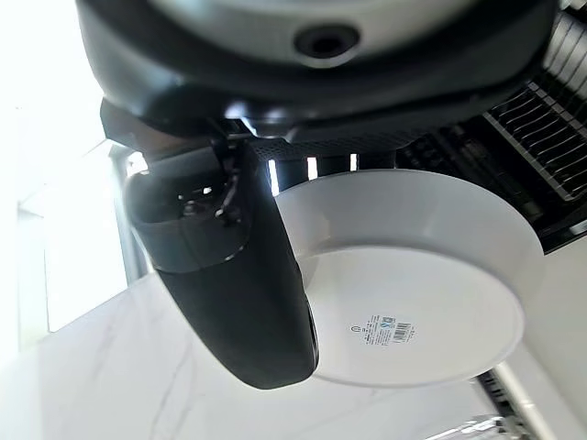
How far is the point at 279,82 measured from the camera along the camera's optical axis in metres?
0.044

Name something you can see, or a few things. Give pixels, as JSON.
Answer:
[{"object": "underside", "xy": [412, 294]}]

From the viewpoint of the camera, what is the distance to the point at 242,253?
5.9 cm

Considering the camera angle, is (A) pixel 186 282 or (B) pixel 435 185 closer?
(A) pixel 186 282

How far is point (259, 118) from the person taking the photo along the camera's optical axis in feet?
0.161

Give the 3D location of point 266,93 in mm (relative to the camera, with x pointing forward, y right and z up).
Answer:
(45, -5, 22)

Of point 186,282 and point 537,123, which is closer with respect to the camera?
point 186,282

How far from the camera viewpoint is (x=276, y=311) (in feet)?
0.232

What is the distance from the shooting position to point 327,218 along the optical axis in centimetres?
11.5

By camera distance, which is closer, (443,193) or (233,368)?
(233,368)

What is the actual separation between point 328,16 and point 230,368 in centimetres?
8.6

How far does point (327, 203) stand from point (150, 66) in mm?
85

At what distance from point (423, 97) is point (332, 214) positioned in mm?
70

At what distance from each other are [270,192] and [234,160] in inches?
0.47

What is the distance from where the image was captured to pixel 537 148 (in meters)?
0.469

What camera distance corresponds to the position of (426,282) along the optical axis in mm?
122

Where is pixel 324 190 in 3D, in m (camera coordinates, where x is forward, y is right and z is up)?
(0.119, 0.013, 0.017)

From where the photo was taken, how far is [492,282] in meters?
0.124
